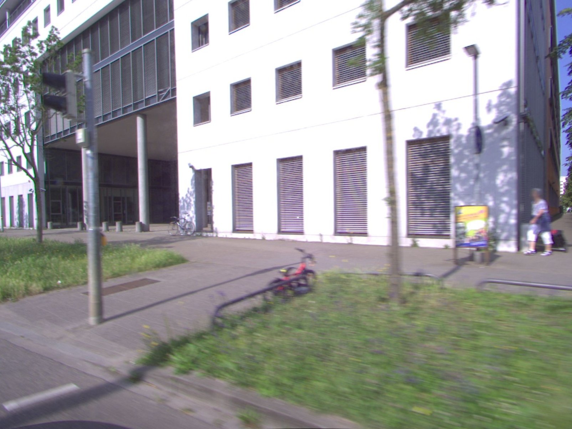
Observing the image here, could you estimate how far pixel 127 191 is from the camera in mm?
38180

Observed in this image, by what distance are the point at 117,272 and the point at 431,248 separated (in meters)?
8.42

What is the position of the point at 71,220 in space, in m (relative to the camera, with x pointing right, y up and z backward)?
(-20.19, -0.56, -34.56)

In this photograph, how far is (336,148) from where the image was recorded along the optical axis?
12.4 m

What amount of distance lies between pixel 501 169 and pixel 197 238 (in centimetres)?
1221

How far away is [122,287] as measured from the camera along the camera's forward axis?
7181mm

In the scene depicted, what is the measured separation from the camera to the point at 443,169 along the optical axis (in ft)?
33.6

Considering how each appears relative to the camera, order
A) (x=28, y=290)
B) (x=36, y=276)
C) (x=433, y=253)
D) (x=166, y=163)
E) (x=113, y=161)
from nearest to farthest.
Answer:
1. (x=28, y=290)
2. (x=36, y=276)
3. (x=433, y=253)
4. (x=113, y=161)
5. (x=166, y=163)

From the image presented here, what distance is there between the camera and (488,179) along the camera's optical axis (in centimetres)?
931

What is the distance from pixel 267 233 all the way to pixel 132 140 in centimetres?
2164

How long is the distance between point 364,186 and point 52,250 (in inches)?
416

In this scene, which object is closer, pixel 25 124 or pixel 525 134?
pixel 525 134

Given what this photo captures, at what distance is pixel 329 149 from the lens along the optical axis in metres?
12.6

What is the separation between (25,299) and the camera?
6.58 m

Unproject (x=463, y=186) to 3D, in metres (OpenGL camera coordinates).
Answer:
(5.08, 0.76, -9.72)

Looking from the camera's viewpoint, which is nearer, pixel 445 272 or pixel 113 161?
pixel 445 272

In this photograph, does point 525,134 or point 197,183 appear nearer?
point 525,134

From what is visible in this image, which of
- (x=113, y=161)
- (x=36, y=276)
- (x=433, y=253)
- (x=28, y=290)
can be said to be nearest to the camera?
(x=28, y=290)

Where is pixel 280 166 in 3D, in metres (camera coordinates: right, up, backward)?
(-0.20, 1.89, -14.35)

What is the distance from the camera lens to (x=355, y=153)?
12276mm

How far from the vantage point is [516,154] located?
29.2 ft

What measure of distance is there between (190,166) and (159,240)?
4173 millimetres

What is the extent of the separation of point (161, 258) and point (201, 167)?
909cm
